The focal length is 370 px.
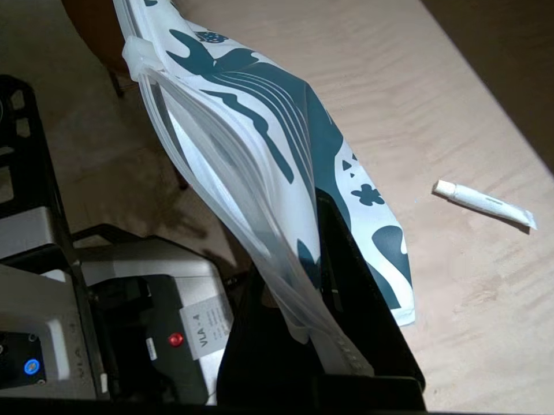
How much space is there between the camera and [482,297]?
0.854 feet

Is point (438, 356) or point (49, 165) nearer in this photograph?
point (438, 356)

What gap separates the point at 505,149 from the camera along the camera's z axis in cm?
30.0

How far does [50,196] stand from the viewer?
48.3 centimetres

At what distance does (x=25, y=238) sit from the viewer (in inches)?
17.76

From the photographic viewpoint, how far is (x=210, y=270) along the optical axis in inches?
30.91

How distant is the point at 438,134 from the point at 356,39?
0.376 feet

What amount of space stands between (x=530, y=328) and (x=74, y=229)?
1134 mm

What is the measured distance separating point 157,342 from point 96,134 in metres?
0.771

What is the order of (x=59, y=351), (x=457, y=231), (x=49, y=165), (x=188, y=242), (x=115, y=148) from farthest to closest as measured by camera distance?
(x=115, y=148), (x=188, y=242), (x=49, y=165), (x=59, y=351), (x=457, y=231)

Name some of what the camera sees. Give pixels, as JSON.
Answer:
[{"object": "bag", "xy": [267, 133]}]

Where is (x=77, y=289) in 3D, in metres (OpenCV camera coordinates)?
(-0.253, 0.104, 0.464)

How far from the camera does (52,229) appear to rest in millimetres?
463

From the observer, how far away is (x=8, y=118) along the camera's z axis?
0.507 metres

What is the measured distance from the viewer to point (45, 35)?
52.93 inches

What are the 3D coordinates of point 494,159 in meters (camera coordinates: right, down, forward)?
(0.174, -0.038, 0.297)

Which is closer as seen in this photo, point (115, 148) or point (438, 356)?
point (438, 356)

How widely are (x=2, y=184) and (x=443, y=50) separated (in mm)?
560
